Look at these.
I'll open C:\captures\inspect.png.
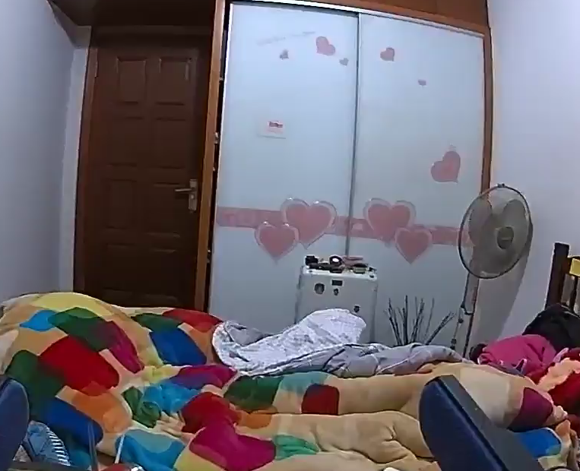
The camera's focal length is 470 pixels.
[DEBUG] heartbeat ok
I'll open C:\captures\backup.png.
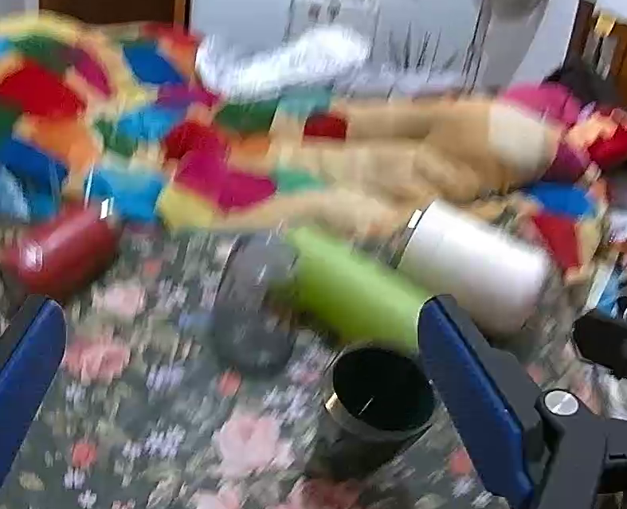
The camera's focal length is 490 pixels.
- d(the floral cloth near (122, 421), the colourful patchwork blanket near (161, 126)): 0.65 meters
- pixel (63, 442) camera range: 0.30 meters
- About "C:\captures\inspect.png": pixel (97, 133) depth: 2.81 meters
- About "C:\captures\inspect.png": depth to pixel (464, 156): 2.45 meters
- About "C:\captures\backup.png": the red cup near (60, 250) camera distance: 0.38 meters
